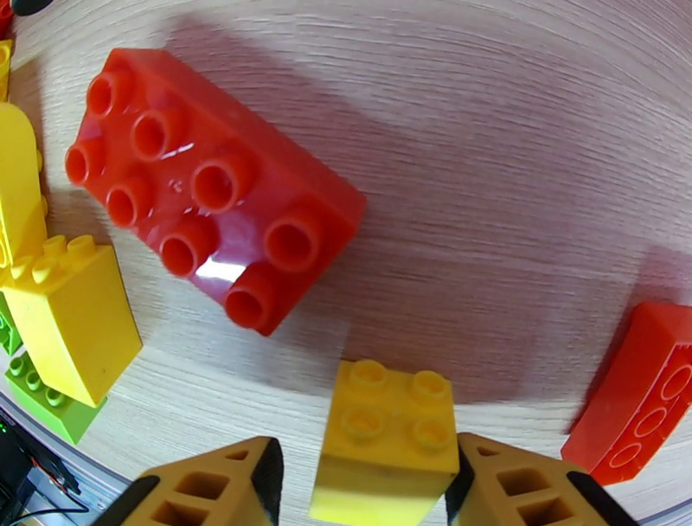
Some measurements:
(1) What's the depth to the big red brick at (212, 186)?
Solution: Around 2.2 inches.
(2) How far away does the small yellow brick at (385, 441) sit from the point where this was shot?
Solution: Around 2.9 inches.
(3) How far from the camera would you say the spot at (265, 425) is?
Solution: Around 4.5 inches.
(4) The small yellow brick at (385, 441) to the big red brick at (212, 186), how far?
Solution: Around 2.4 inches.
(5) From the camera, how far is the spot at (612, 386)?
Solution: Around 3.2 inches.
